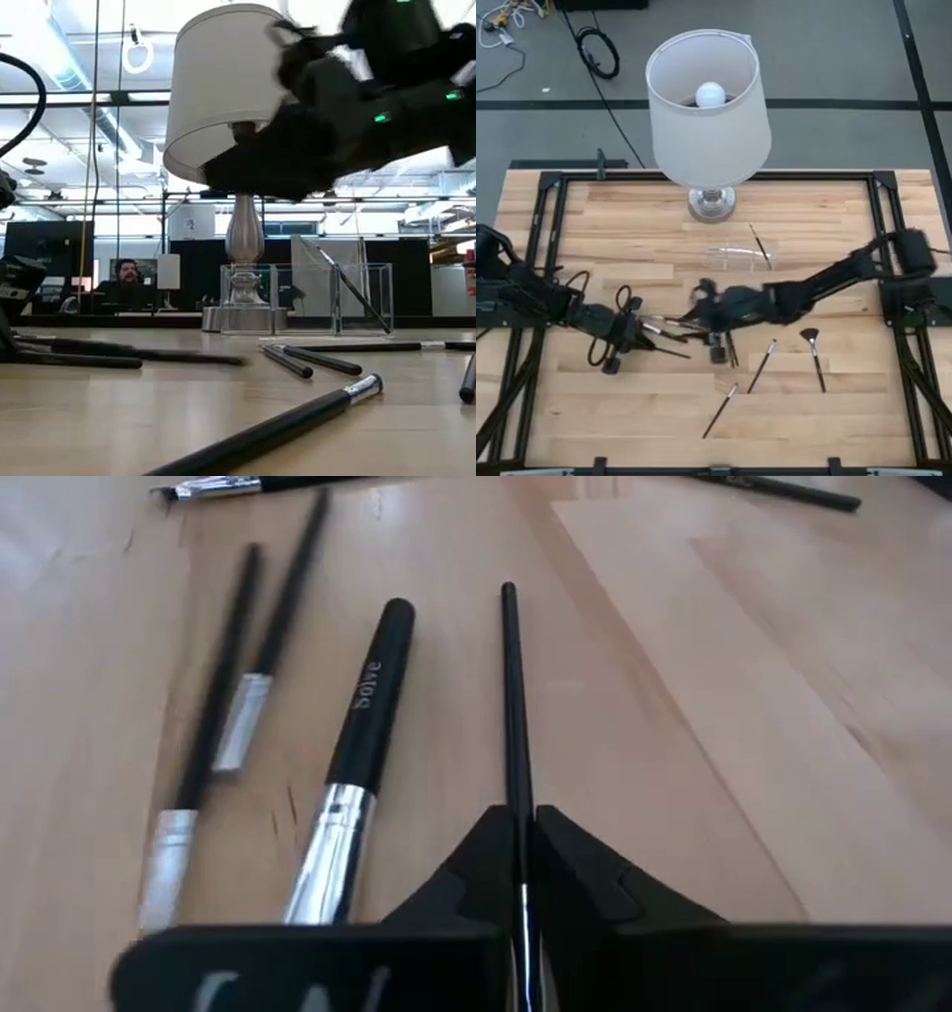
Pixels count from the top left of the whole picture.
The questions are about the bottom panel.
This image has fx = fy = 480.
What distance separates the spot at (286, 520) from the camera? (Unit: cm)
14.0 centimeters
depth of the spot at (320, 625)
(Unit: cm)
11.9 centimeters
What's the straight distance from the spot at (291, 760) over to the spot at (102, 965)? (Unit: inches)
1.8 inches
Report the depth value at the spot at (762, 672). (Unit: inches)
4.8 inches
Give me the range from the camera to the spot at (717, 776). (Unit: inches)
4.1 inches
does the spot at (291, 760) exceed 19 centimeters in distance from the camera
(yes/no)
no
